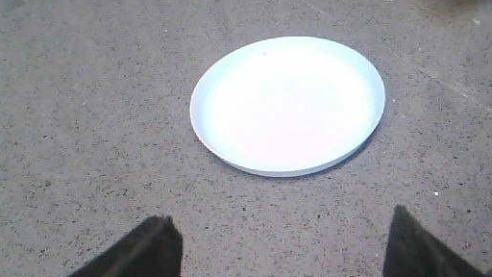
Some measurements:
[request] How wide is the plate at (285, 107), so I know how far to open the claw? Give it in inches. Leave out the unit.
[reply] 7.1
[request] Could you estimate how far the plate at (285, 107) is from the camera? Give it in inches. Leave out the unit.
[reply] 18.0
